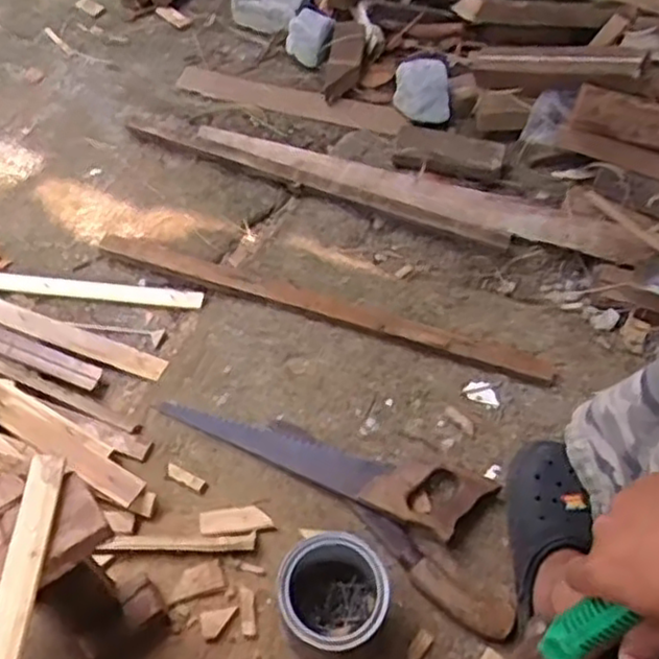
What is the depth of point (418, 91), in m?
1.249
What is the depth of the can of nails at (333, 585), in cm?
76.4
